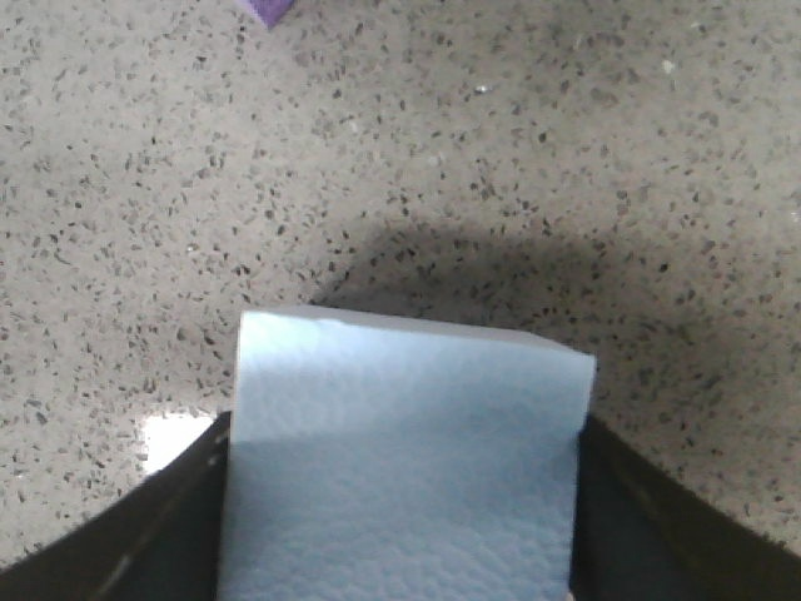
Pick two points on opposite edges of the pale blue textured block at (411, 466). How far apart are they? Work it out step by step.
Real size ~ 5.5 cm
Edge pixels: (230, 450), (574, 482)
Size in pixels = sqrt((574 - 230)**2 + (482 - 450)**2) = 345 px
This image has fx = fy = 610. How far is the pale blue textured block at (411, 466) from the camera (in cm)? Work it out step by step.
Distance from the camera = focal length * real size / size in pixels = 610 * 5.5 / 345 = 9.7 cm
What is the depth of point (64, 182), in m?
0.167
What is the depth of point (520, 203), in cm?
16.2
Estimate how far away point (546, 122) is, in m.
0.161
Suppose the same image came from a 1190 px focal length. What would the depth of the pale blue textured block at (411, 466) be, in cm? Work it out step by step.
Distance from the camera = focal length * real size / size in pixels = 1190 * 5.5 / 345 = 19.0 cm
